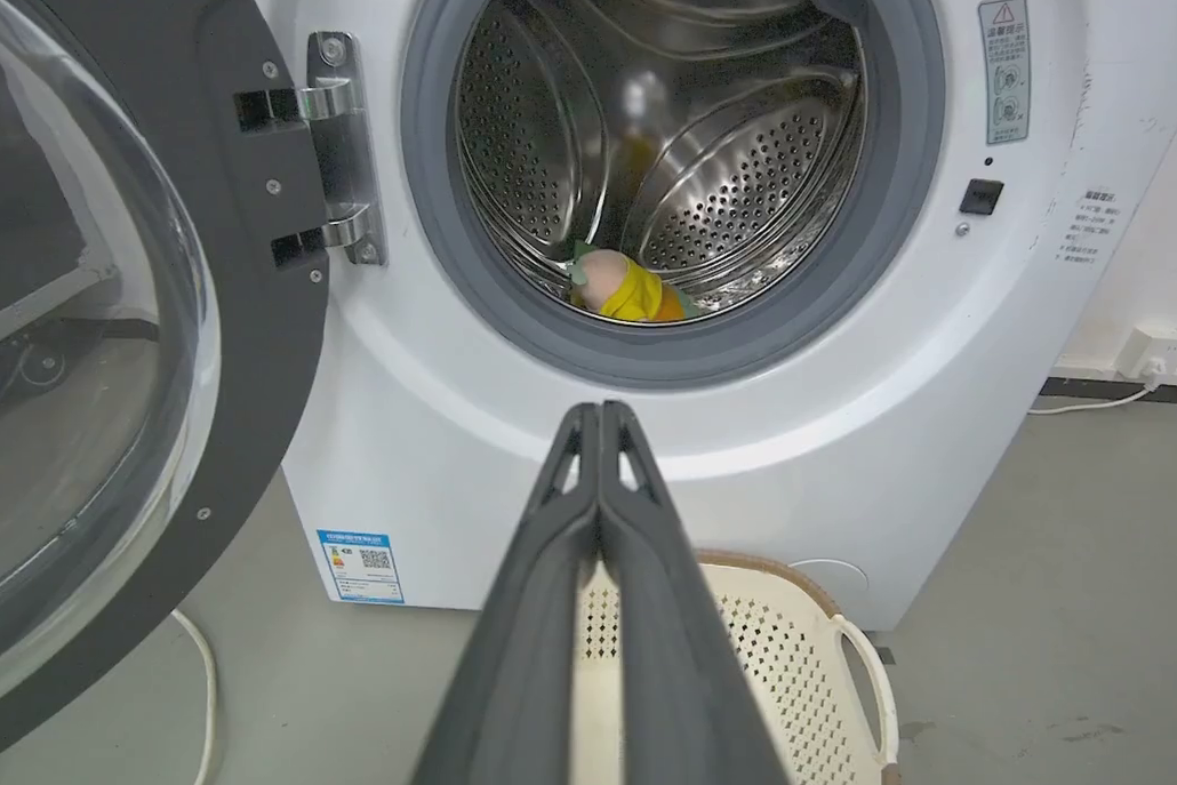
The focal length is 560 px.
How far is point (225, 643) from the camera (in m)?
0.568
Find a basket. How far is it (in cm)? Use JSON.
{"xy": [789, 627], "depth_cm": 51.8}
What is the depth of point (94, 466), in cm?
27.8
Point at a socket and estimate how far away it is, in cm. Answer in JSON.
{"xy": [1154, 342], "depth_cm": 96.8}
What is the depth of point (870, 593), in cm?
55.8
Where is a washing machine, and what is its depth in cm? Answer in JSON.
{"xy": [250, 193], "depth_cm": 28.8}
